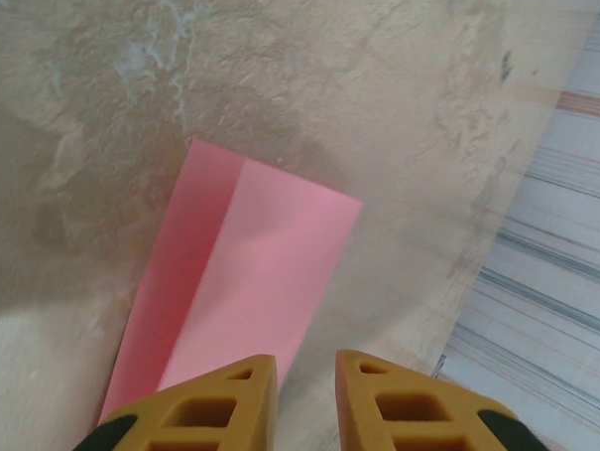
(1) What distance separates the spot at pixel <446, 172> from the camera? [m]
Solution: 0.277 m
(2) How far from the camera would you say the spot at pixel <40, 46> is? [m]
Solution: 0.068 m
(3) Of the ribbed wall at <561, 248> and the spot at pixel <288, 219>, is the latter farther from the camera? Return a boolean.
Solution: false
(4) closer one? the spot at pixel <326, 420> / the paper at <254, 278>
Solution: the paper at <254, 278>
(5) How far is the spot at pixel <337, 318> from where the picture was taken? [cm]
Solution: 22.9 cm
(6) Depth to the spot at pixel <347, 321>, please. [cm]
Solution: 24.5 cm
